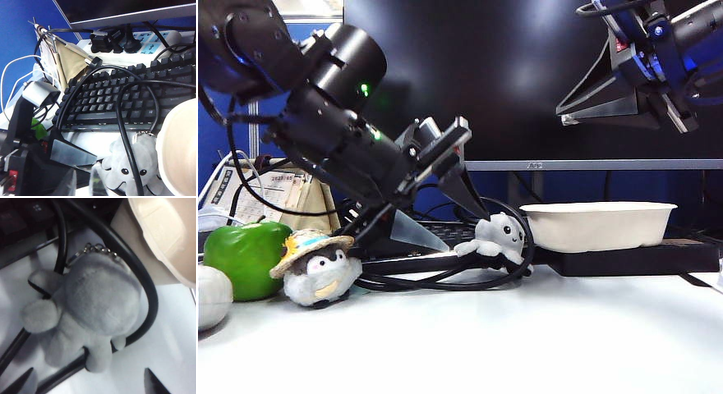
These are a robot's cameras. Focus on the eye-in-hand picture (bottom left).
Operator: Can you tell how far pixel (91,329) is from the camera? In inches, please. Round it.
Robot: about 5 in
Operator: Give the 3D distance separating the paper lunch box @ (194,259) and pixel (158,384). In inches, please. Round it.
Robot: about 7 in
Operator: Next: depth of the paper lunch box @ (194,259) minus depth of the fluffy octopus @ (96,304). In inches, please. Round it.
Robot: about 4 in
